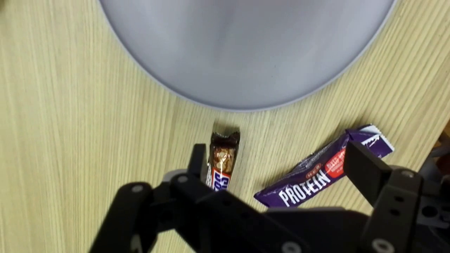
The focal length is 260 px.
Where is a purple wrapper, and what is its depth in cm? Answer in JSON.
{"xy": [317, 171], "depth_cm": 26.8}
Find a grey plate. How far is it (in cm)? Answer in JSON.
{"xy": [243, 54], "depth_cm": 25.2}
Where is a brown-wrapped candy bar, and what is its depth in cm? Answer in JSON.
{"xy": [224, 145], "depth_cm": 27.3}
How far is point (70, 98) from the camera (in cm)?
29.0
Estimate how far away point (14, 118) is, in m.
0.306
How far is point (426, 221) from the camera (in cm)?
10.6
